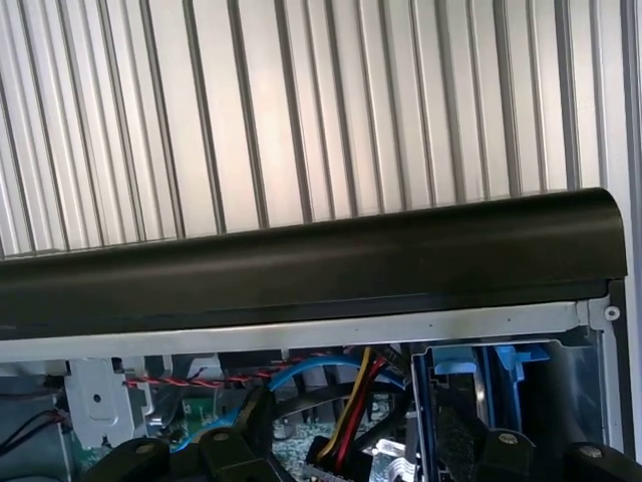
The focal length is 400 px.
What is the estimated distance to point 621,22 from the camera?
0.896 feet

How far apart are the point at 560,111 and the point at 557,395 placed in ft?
0.67

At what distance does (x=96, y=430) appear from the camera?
0.888 feet

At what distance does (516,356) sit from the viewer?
0.18m

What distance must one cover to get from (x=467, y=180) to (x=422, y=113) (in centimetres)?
6.2

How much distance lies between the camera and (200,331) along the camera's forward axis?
0.558 ft

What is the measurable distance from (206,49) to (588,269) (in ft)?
1.06

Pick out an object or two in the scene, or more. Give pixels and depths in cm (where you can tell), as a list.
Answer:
- worktop [300, 99]: 32.2 cm
- loose cables [347, 388]

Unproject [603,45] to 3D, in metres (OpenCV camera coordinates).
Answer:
(0.200, -0.141, 0.277)

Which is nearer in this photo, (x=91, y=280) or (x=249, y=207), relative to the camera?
(x=91, y=280)

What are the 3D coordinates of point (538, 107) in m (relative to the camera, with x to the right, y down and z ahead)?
(0.161, -0.102, 0.289)

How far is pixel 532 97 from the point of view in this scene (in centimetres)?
28.9

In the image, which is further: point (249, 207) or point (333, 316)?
point (249, 207)

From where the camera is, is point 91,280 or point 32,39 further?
point 32,39

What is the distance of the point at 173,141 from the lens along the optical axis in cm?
34.9

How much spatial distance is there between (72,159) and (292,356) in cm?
30.0

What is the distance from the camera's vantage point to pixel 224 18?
326 mm

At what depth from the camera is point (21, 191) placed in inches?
15.31
